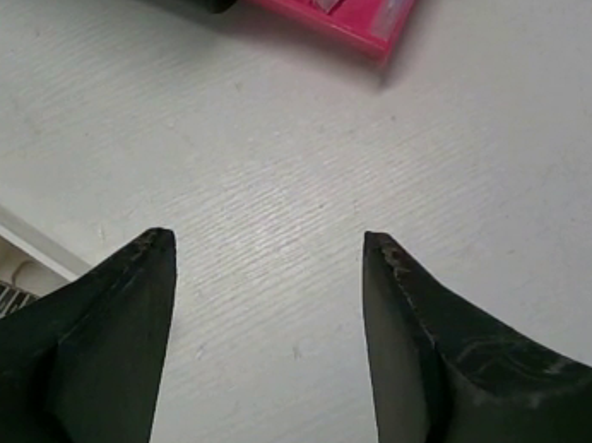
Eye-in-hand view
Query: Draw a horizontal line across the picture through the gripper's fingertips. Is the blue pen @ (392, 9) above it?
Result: yes
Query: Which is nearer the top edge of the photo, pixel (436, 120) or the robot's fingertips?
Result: pixel (436, 120)
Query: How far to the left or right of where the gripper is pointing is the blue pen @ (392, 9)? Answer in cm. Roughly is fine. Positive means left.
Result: -6
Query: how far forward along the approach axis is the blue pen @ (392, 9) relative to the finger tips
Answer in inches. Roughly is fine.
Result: 9
